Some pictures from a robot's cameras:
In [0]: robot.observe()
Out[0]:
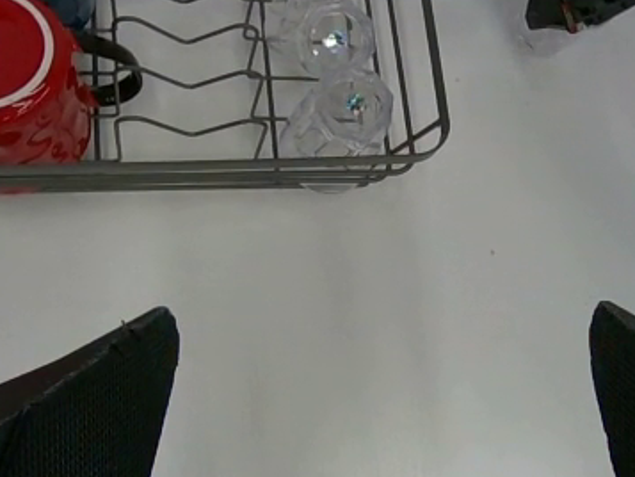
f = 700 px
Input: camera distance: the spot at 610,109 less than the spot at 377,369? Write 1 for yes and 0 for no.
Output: 0
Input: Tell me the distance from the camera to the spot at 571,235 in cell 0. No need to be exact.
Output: Roughly 513 mm.
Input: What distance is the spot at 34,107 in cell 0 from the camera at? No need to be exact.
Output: Roughly 350 mm.
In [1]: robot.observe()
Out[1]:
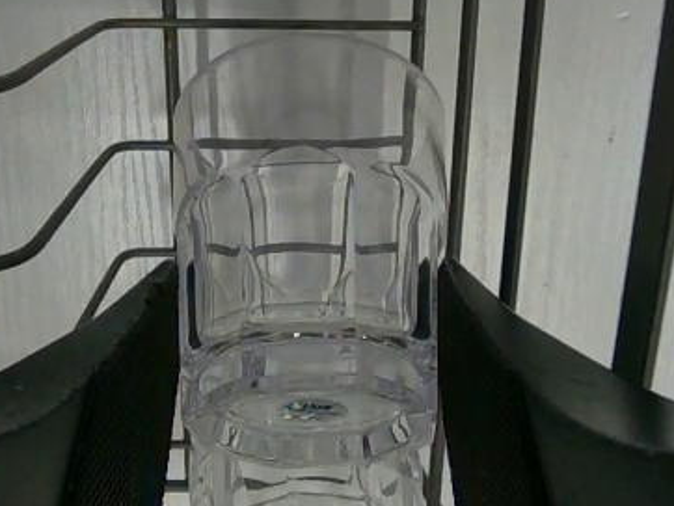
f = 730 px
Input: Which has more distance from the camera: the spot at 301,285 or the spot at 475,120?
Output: The spot at 475,120.
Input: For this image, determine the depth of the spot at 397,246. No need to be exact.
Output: Roughly 139 mm.
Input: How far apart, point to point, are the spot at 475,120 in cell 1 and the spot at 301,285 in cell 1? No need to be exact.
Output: Roughly 97 mm.
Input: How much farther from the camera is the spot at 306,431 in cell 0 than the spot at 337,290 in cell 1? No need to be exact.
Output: 299 mm.
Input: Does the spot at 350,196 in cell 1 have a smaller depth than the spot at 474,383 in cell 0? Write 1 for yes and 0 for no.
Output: 1
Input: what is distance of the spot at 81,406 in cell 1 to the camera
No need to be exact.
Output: Roughly 86 mm.
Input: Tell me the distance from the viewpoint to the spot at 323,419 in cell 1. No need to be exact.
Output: Roughly 138 mm.
